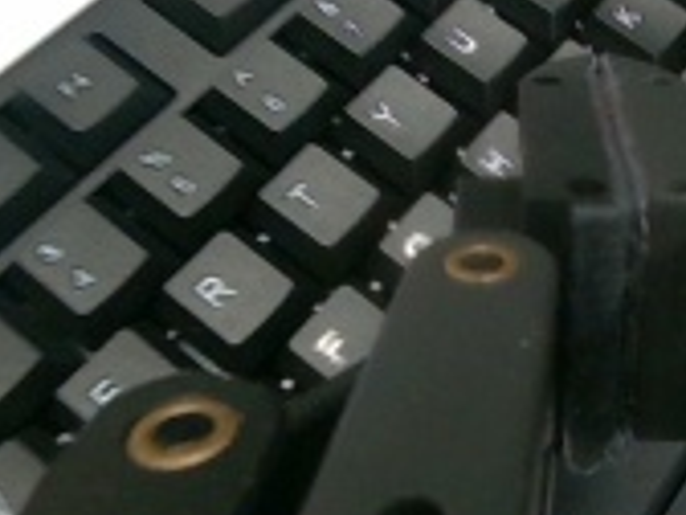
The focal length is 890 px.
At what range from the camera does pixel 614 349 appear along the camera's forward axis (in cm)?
8.7

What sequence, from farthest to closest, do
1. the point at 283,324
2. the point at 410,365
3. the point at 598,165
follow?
the point at 283,324, the point at 598,165, the point at 410,365

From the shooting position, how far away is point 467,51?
0.144 m

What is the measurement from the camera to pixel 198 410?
0.228 feet

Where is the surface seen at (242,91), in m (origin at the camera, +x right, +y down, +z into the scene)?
(-0.015, -0.026, 0.144)

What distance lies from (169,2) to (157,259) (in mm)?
47

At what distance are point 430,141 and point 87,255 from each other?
5.2cm

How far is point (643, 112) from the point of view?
0.096 metres

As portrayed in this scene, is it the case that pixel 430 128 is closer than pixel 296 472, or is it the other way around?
pixel 296 472

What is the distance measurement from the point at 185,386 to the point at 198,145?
7.4 cm

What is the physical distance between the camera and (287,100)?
0.467 feet

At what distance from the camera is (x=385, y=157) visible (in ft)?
0.455

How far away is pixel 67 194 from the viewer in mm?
144

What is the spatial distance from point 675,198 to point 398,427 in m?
0.037

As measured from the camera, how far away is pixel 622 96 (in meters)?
0.100

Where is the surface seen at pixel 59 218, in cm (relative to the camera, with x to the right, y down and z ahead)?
(-3.9, -0.6, 13.8)

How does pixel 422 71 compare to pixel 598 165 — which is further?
pixel 422 71

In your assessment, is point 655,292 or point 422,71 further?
point 422,71

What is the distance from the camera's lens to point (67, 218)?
0.138 m

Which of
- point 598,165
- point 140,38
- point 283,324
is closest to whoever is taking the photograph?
point 598,165

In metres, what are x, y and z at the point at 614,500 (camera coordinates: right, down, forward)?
(0.037, 0.033, 0.118)

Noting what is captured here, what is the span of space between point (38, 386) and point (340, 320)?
40 millimetres

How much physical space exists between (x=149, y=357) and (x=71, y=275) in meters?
0.017
